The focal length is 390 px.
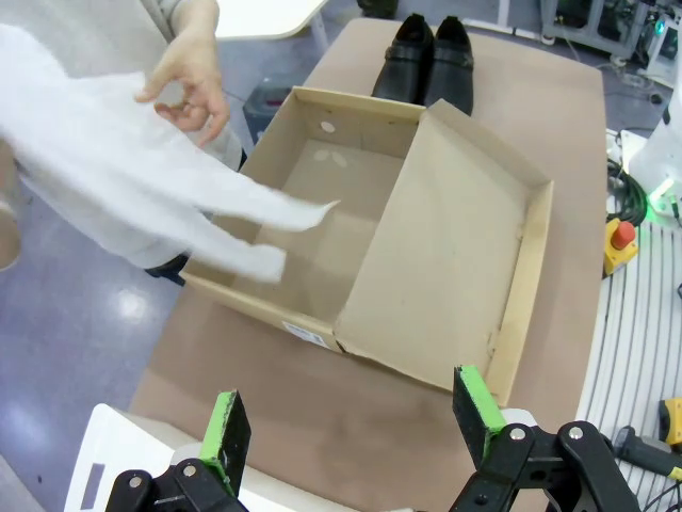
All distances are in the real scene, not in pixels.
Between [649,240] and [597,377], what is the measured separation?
12.11 inches

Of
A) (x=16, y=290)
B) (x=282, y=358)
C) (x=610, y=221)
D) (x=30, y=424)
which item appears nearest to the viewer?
(x=282, y=358)

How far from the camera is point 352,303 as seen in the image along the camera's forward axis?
39.8cm

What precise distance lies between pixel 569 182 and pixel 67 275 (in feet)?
7.866

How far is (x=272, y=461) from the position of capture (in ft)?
1.491

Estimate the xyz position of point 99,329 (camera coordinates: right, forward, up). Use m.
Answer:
(-1.244, 1.705, -0.344)

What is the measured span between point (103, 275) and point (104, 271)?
25mm

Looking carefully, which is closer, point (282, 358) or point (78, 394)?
point (282, 358)

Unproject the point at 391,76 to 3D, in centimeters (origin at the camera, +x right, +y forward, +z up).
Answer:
(8.7, 61.6, 32.2)

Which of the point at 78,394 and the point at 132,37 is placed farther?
the point at 78,394

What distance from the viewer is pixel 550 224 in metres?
0.526

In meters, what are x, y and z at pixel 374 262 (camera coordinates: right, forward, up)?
(0.036, 0.418, -0.001)

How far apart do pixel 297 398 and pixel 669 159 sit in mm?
773

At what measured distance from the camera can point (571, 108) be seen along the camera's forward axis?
2.002 feet

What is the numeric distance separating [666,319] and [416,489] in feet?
1.824

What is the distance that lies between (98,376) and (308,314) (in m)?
1.661

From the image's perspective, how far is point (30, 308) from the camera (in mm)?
1851

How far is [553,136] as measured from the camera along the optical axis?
0.589 metres

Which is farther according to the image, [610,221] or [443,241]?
[610,221]

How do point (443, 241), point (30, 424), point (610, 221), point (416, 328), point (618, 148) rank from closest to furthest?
point (416, 328), point (443, 241), point (610, 221), point (618, 148), point (30, 424)

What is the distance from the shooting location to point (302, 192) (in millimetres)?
612

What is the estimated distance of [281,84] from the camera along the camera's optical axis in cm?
141.9

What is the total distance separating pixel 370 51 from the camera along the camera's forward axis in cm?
74.2
